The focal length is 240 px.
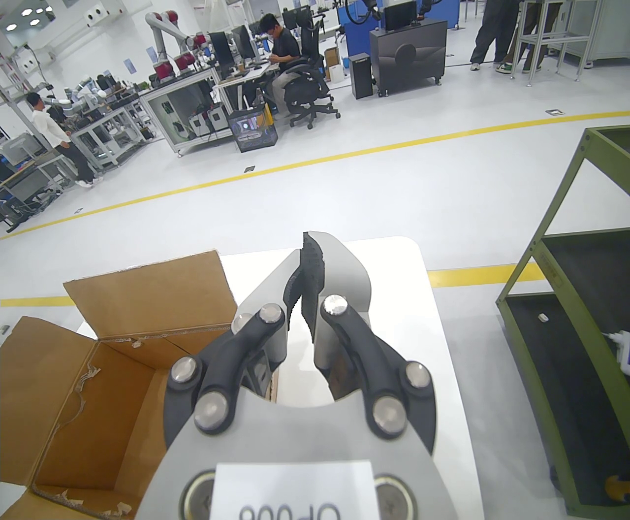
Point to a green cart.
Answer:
[567, 296]

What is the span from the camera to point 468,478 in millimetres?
289

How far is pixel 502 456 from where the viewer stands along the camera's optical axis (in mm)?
689

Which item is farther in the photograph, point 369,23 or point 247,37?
point 369,23

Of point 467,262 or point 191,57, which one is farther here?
point 191,57

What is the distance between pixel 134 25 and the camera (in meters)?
4.417

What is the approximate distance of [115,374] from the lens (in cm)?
44.0

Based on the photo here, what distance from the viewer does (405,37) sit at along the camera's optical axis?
2.614 metres

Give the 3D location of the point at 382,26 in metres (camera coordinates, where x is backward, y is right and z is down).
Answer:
(-2.820, 1.050, -2.948)

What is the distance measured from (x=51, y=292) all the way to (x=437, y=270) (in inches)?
120.62

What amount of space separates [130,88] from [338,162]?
16.841 feet

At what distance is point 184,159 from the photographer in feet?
11.113

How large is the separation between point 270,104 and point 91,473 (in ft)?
12.639

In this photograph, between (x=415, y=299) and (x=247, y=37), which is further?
(x=247, y=37)

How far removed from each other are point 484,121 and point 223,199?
2.601 metres

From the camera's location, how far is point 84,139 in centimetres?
407.1

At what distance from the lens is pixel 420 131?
2.203m

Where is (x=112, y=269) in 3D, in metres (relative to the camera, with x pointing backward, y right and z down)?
(-1.962, -1.598, 0.134)
